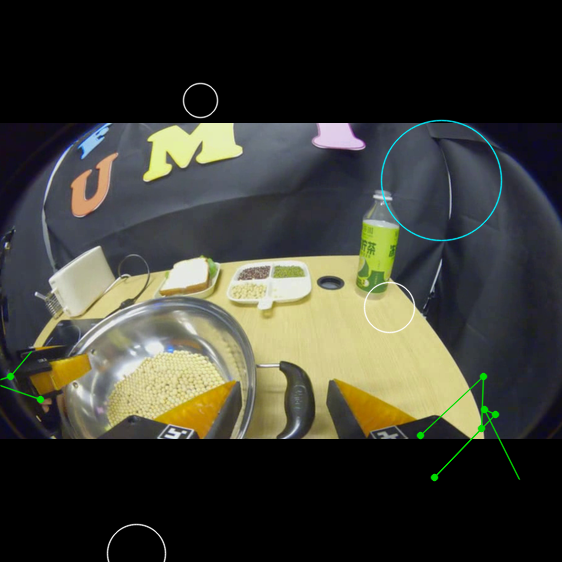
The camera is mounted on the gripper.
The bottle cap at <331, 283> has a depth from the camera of 38.5cm.
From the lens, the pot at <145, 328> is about 23.5cm away.
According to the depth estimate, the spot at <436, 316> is 65.0cm from the camera.
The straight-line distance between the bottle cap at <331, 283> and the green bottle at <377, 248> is 13.4cm.
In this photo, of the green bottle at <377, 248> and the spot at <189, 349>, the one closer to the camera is the spot at <189, 349>.
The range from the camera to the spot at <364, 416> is 7.5cm.
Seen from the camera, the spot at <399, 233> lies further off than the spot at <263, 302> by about 26.5cm.
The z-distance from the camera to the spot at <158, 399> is 15.9cm.
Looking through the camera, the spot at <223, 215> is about 59.6cm away.
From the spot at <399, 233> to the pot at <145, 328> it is 75.5cm.
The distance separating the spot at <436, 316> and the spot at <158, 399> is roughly 95.9cm.
